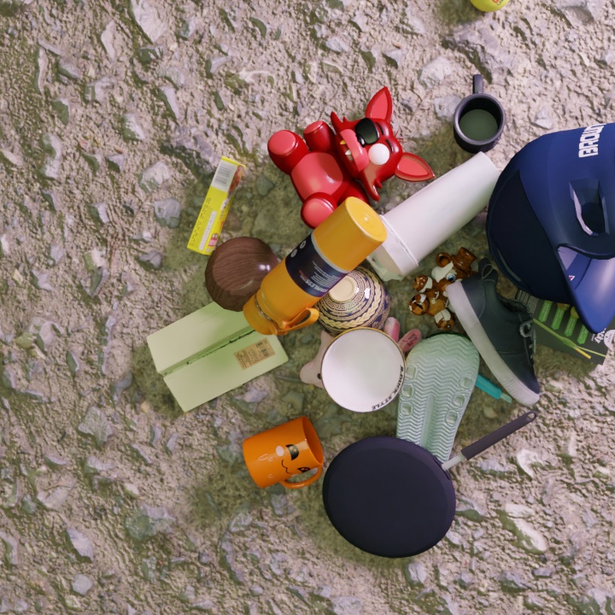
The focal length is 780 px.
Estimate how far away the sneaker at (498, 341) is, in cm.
108.4
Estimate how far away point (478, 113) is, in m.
1.07
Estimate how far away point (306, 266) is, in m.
1.04
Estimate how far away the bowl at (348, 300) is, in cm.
112.6
